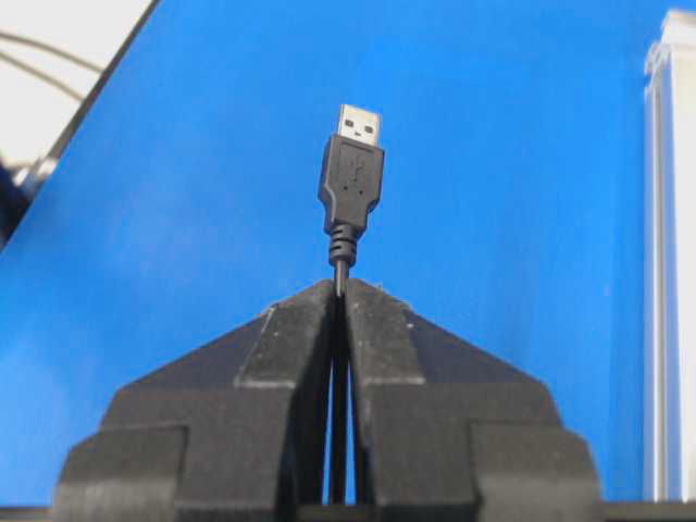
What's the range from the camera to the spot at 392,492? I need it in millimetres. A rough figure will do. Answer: ~66 mm
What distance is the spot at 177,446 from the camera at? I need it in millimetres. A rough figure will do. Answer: ~70 mm
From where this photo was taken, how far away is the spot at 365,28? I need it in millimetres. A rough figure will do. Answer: ~328 mm
